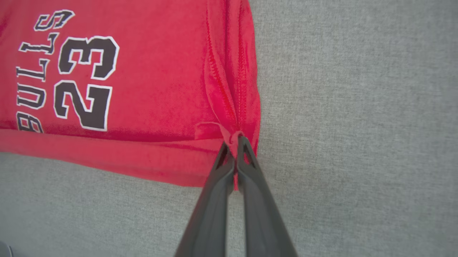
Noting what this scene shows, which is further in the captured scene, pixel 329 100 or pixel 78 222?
pixel 78 222

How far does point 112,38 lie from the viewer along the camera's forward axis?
0.553 ft

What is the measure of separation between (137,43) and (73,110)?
0.095 m

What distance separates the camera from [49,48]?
0.605 ft

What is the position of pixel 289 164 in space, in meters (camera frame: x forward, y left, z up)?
(0.134, -0.046, -0.028)

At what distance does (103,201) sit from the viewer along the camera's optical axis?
165mm

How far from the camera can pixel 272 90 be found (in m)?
0.139

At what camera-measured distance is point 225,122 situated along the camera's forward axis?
5.37 inches

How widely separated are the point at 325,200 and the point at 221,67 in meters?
0.127

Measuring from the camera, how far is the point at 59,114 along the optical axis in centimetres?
17.7

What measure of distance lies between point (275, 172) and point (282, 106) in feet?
0.170

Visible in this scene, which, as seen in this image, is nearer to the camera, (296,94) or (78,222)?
(296,94)

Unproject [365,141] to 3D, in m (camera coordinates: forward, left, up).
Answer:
(0.127, -0.099, -0.010)

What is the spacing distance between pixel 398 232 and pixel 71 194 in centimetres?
28.5

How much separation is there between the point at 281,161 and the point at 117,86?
161mm

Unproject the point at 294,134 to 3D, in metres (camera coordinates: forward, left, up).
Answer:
(0.135, -0.050, -0.005)

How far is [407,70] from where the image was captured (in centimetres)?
12.5

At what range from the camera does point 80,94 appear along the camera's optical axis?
0.171 m

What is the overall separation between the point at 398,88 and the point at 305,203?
0.356ft

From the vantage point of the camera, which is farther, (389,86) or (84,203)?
(84,203)

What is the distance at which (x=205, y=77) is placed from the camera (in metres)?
0.145
